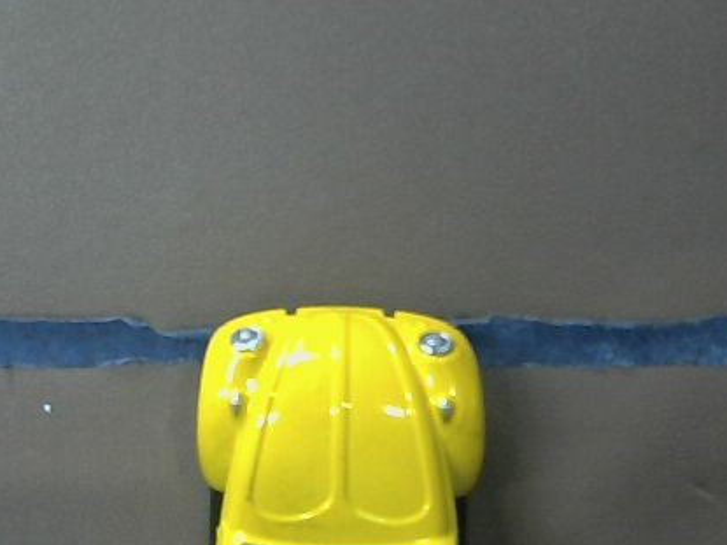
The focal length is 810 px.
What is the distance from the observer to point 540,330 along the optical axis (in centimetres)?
15.3

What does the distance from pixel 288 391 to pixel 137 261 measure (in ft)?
0.148

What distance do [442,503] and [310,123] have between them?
0.070 m

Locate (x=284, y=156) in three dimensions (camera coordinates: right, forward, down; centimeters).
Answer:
(-1.4, 14.9, -2.1)

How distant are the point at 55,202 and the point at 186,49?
37mm

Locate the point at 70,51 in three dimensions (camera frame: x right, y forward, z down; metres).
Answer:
(-0.054, 0.145, -0.041)

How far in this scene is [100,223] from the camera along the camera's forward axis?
148 mm

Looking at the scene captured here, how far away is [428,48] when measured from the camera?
0.148 meters

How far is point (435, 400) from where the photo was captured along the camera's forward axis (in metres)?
0.125

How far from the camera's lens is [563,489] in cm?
15.6

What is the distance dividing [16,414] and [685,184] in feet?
0.429

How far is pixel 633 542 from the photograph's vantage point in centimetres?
15.7

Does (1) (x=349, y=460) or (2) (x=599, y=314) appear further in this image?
(2) (x=599, y=314)

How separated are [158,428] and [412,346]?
0.054 meters

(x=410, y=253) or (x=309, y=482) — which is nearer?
(x=309, y=482)

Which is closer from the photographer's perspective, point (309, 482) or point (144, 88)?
point (309, 482)

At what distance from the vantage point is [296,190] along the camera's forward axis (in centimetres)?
14.9

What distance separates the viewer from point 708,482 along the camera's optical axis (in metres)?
0.157

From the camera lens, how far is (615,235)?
15.2 centimetres

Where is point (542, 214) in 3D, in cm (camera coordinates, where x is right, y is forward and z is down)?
(3.3, 15.1, -1.1)

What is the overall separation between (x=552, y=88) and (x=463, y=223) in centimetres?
2.9
